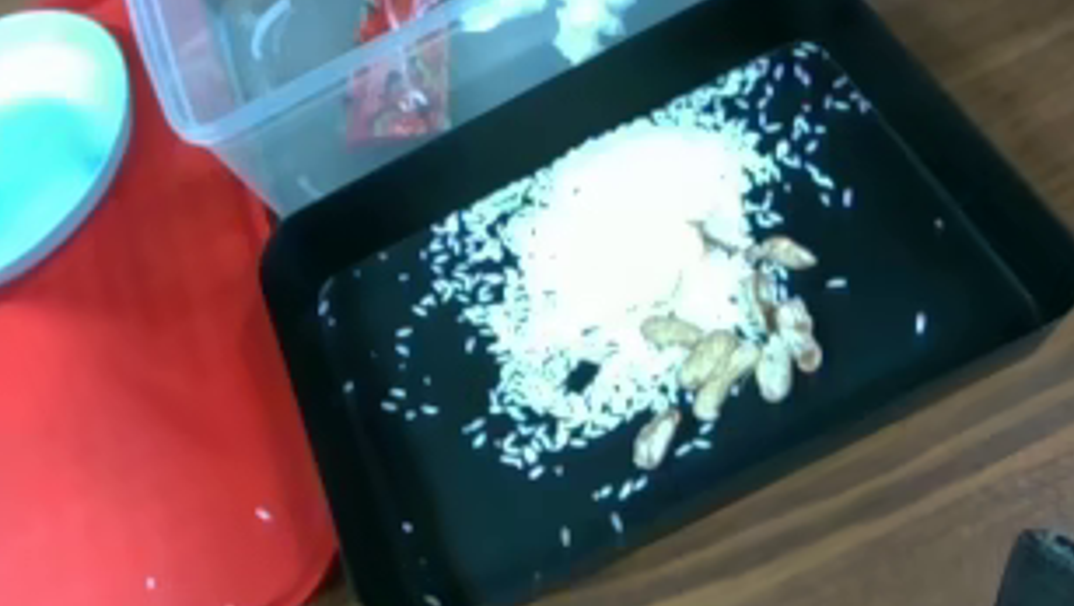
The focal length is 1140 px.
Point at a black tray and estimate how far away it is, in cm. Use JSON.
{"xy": [942, 243], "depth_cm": 42.0}
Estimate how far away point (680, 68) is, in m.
0.485
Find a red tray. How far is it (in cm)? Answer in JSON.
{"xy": [50, 425], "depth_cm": 50.7}
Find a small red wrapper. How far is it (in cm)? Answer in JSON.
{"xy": [400, 92], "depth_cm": 45.9}
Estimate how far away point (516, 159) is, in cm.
49.1
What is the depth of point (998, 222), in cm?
40.2
